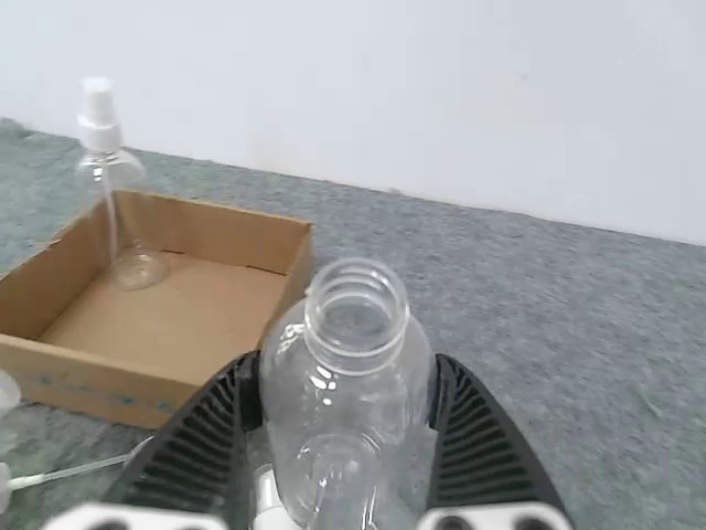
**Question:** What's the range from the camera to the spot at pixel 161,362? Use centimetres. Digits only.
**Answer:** 31.7

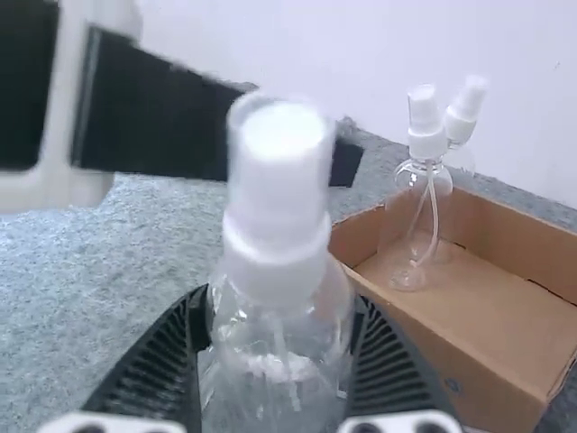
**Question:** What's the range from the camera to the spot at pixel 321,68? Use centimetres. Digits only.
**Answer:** 59.6

